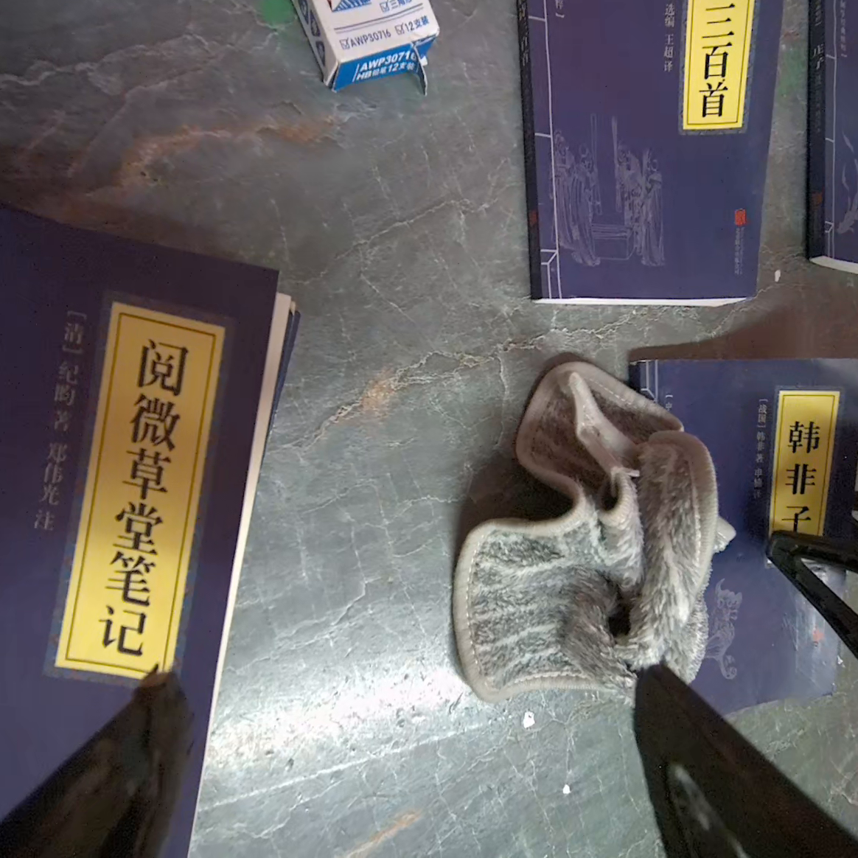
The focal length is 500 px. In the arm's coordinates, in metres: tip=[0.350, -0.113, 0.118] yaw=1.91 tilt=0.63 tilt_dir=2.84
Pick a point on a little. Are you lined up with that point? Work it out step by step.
Little: at (575, 556)
Going straight down, the gripper lands at: (301, 559)
Error right in the picture ≈ 0.125 m
Error up in the picture ≈ -0.009 m
Picture right, in the arm's axes = (cos(yaw), sin(yaw)) = (cos(1.91), sin(1.91)) = (-0.333, 0.943)
Picture up, in the arm's axes = (-sin(yaw), cos(yaw)) = (-0.943, -0.333)
Move = error right × picture right + error up × picture up = 0.125 × (-0.333, 0.943) + (-0.009) × (-0.943, -0.333) = (-0.033, 0.121) m
New position = tip + move = (0.350, -0.113) + (-0.033, 0.121) = (0.317, 0.008) m
Distance to move = √((-0.033)² + 0.121²) = 0.125 m
Lined up (within 0.02 m)? 0.125 ≥ 0.02, so no
